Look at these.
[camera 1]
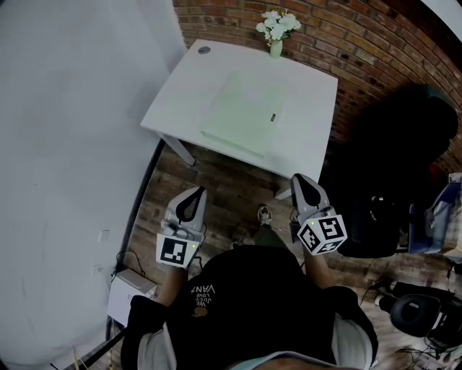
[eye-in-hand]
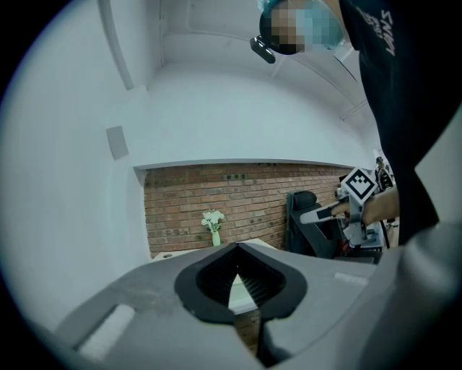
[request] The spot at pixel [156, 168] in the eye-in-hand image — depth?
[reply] 80.3 cm.
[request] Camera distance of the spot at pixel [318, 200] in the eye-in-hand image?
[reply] 113.5 cm.
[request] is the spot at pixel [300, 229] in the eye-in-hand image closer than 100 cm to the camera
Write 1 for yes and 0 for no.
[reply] 1
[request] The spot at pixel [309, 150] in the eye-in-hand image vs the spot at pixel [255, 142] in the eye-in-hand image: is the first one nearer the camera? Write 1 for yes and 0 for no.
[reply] 0
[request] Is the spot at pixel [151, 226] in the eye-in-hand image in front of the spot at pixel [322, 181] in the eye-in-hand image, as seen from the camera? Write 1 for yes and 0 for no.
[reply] 1
